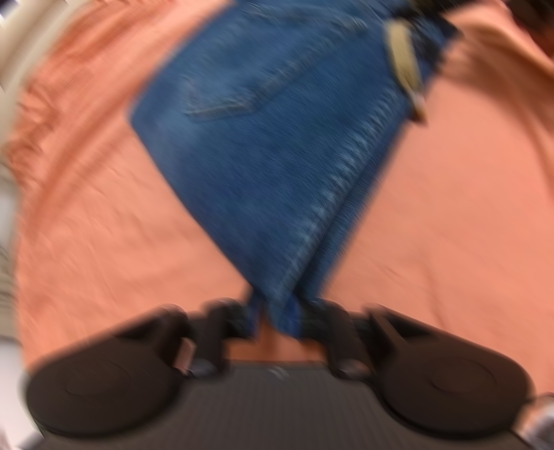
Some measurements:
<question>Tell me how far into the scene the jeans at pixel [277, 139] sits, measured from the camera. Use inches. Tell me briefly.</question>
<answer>The jeans at pixel [277, 139] sit 6.0 inches from the camera.</answer>
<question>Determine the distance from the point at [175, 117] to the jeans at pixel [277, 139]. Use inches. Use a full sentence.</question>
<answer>The 3D distance between the point at [175, 117] and the jeans at pixel [277, 139] comes to 4.4 inches.</answer>
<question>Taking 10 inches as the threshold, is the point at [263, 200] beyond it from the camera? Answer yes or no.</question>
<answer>no</answer>
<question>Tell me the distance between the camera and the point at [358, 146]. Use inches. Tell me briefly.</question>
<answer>The point at [358, 146] is at a depth of 5.5 inches.</answer>
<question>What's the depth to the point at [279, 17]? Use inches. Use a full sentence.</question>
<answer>The distance between the lens and the point at [279, 17] is 7.3 inches.</answer>
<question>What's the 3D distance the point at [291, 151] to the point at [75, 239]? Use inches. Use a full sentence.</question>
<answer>The actual distance between the point at [291, 151] and the point at [75, 239] is close to 12.2 inches.</answer>
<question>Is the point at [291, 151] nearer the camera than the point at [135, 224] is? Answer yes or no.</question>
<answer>yes</answer>
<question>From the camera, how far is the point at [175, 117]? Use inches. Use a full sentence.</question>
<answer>Measured from the camera, the point at [175, 117] is 7.9 inches away.</answer>
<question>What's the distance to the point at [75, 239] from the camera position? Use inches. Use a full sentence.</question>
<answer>From the look of it, the point at [75, 239] is 10.6 inches from the camera.</answer>
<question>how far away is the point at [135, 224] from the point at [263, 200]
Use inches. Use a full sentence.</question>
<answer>The direct distance between the point at [263, 200] and the point at [135, 224] works out to 5.8 inches.</answer>
